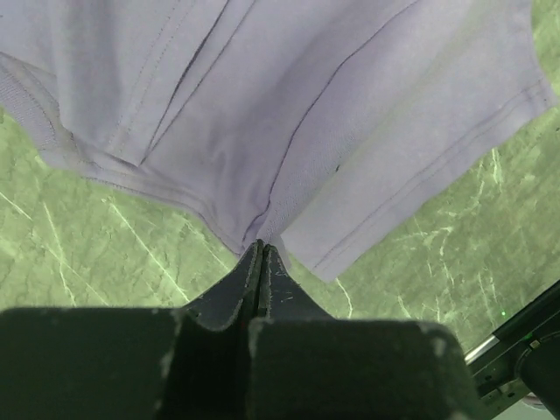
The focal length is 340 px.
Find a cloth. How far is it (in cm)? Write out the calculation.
Location: (300, 124)
Edges: (33, 140), (505, 140)
Apparent size = 505 - 33 = 472 px
Physical size: about 28.9 cm
Distance from the camera = focal length * physical size / apparent size = 340 * 28.9 / 472 = 20.8 cm
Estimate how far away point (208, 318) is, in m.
0.072
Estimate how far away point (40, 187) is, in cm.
20.5
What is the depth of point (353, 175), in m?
0.222
